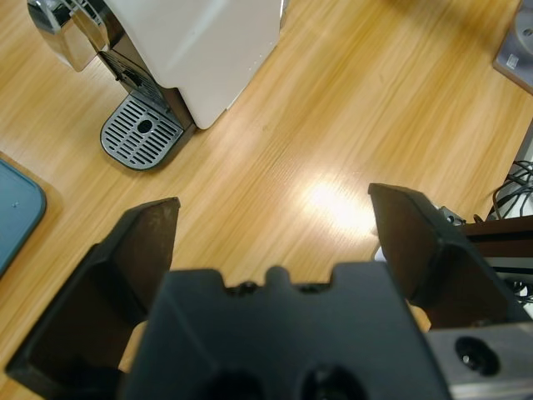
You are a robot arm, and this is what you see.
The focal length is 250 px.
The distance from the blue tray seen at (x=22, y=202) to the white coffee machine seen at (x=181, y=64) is 27.5cm.
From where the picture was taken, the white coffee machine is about 21.5cm away.
